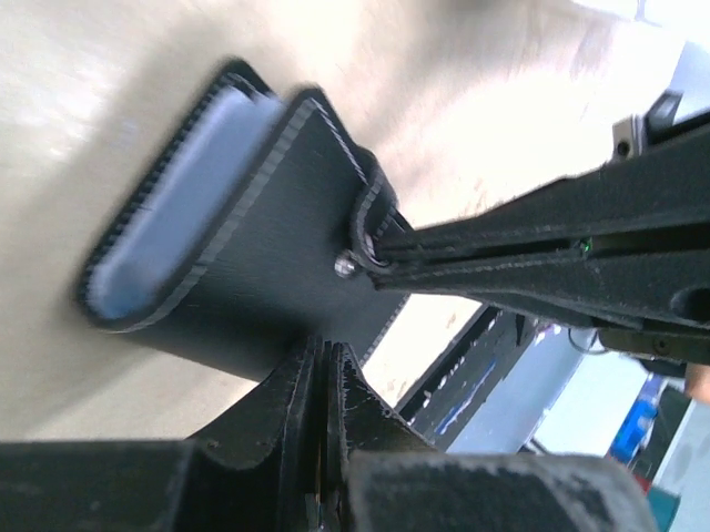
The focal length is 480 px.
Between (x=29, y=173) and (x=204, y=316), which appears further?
(x=204, y=316)

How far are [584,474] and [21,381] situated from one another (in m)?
0.125

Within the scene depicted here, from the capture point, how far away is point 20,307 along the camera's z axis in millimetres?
104

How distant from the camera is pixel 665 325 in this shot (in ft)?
0.442

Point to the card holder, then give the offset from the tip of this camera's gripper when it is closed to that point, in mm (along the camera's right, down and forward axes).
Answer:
(295, 221), offset (-5, -36, -31)

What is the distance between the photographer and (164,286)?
108 mm

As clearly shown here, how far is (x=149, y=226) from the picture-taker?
0.116m

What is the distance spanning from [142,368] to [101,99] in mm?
76

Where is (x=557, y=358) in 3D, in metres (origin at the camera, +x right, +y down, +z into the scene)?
(0.287, 0.132, 0.680)

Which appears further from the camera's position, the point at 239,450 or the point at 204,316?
the point at 204,316

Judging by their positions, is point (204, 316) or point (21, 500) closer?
point (21, 500)

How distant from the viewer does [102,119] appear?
0.331 ft

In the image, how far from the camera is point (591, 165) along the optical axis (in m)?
0.431

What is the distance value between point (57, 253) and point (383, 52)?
11.5 cm

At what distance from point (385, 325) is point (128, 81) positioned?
0.372 feet

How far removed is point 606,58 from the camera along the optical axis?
33.4cm

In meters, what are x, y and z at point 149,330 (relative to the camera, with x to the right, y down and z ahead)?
(-0.048, 0.015, 0.111)

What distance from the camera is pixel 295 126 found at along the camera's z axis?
10.2cm
